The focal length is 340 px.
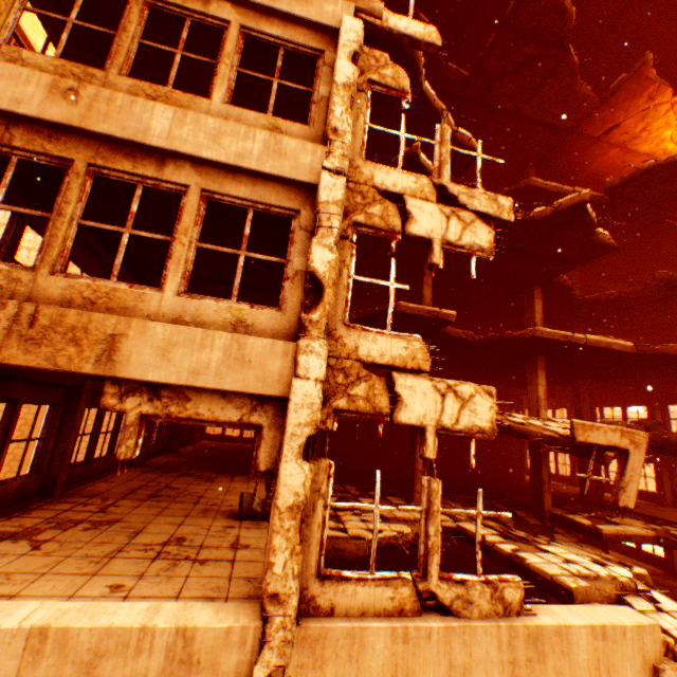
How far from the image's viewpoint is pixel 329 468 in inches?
164

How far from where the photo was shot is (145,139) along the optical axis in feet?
14.5

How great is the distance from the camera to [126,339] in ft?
12.6

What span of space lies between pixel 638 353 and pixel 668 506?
10417 mm

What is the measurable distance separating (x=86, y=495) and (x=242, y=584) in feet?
18.3

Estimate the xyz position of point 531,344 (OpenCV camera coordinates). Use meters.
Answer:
(7.04, 0.21, 12.35)

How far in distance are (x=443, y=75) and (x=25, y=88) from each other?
1277 cm

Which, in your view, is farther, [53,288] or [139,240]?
[139,240]

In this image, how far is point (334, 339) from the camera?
14.7ft

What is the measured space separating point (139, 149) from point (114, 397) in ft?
10.6

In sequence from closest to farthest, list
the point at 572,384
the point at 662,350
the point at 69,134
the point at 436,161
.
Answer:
the point at 69,134
the point at 436,161
the point at 662,350
the point at 572,384

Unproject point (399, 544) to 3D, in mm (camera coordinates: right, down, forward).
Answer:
(1404, 4749, 7812)

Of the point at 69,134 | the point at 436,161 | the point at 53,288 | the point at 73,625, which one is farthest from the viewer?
the point at 436,161

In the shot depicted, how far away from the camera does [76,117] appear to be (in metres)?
4.27

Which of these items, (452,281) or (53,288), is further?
(452,281)

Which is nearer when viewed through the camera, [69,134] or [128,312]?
[128,312]

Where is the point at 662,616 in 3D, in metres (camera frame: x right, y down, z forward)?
(5.43, 4.65, 5.67)

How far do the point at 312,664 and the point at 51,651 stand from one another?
8.06 feet

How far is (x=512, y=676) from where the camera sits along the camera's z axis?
12.8 ft

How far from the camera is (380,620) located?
149 inches

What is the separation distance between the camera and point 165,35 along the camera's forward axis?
618 cm

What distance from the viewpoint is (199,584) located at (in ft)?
14.1

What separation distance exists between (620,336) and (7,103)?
24.1 meters
